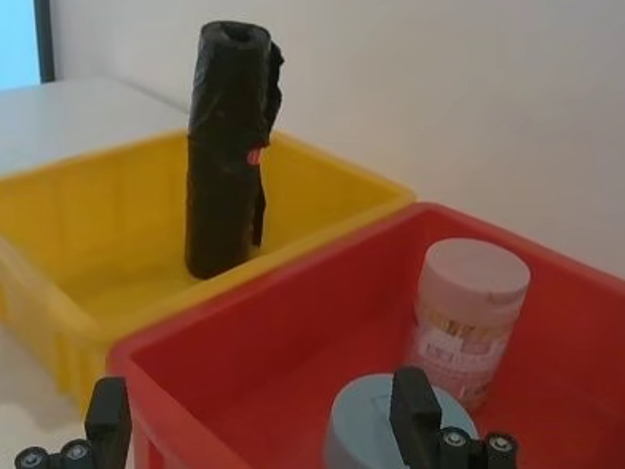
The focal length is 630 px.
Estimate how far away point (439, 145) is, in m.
0.47
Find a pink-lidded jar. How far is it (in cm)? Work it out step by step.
Position in the image: (467, 311)
Opposite edges: (414, 302), (508, 337)
Span in pixels = √((508 - 414)² + (337 - 302)²) = 100 px
Actual span ≈ 4.7 cm
Distance = focal length × actual span / span in pixels = 630 × 4.7 / 100 = 29.6 cm
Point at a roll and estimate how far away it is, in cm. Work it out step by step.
Position in the image: (231, 147)
Opposite edges: (188, 146), (261, 156)
Span in pixels = √((261 - 188)² + (156 - 146)²) = 74 px
Actual span ≈ 4.4 cm
Distance = focal length × actual span / span in pixels = 630 × 4.4 / 74 = 37.5 cm
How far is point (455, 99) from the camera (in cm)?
45.0
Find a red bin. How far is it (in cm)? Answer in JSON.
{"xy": [616, 399], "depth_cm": 32.9}
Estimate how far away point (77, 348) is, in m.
0.27
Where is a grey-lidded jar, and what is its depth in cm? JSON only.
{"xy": [373, 450], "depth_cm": 19.9}
